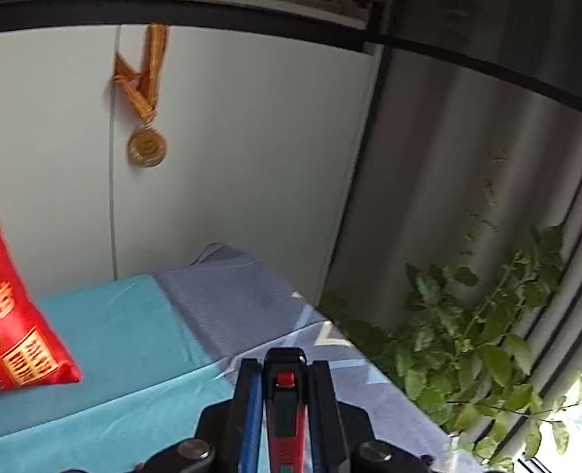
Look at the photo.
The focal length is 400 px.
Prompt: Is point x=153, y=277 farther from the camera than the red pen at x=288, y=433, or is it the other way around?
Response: Point x=153, y=277.

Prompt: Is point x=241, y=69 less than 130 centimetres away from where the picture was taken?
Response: Yes.

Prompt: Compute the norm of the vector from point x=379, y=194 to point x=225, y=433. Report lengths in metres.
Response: Approximately 0.899 metres.

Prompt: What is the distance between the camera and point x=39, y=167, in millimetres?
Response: Approximately 519 millimetres.

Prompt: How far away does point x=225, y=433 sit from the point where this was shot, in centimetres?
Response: Approximately 8.6 centimetres.

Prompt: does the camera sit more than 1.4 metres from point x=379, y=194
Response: No.

